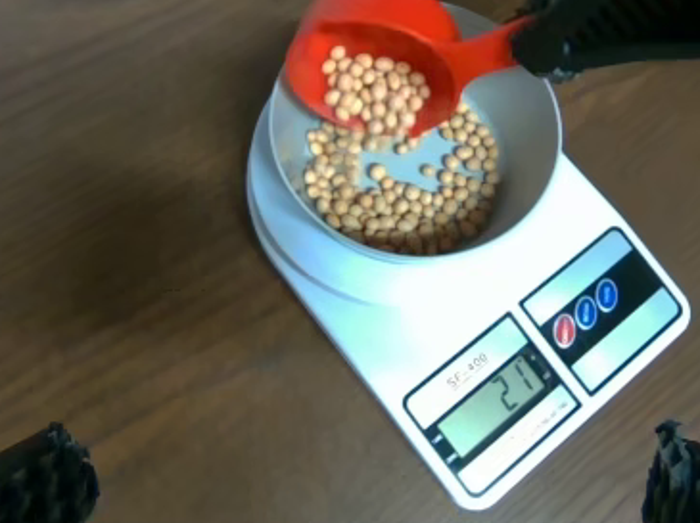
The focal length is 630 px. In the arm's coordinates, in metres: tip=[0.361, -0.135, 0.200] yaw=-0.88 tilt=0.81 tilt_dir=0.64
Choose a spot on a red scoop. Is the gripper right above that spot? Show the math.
Red scoop: pixel (373, 14)
Spot straight below the gripper: (346, 478)
Error right in the image ≈ 0.003 m
Error up in the image ≈ 0.140 m
Image right, in the arm's axes = (cos(yaw), sin(yaw)) = (cos(-0.88), sin(-0.88)) = (0.637, -0.771)
Image up, in the arm's axes = (-sin(yaw), cos(yaw)) = (0.771, 0.637)
Move = error right × image right + error up × image up = 0.003 × (0.637, -0.771) + 0.140 × (0.771, 0.637) = (0.110, 0.087) m
Goal = tip + move = (0.361, -0.135) + (0.110, 0.087) = (0.471, -0.048) m
Length of the move = √(0.110² + 0.087²) = 0.140 m
Lined up (within 0.02 m)? 0.140 ≥ 0.02, so no
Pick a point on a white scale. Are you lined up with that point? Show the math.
White scale: pixel (495, 340)
Spot straight below the gripper: (346, 478)
Error right in the image ≈ 0.067 m
Error up in the image ≈ 0.061 m
Image right, in the arm's axes = (cos(yaw), sin(yaw)) = (cos(-0.88), sin(-0.88)) = (0.637, -0.771)
Image up, in the arm's axes = (-sin(yaw), cos(yaw)) = (0.771, 0.637)
Move = error right × image right + error up × image up = 0.067 × (0.637, -0.771) + 0.061 × (0.771, 0.637) = (0.090, -0.013) m
Goal = tip + move = (0.361, -0.135) + (0.090, -0.013) = (0.451, -0.148) m
Length of the move = √(0.090² + (-0.013)²) = 0.091 m
Lined up (within 0.02 m)? 0.091 ≥ 0.02, so no
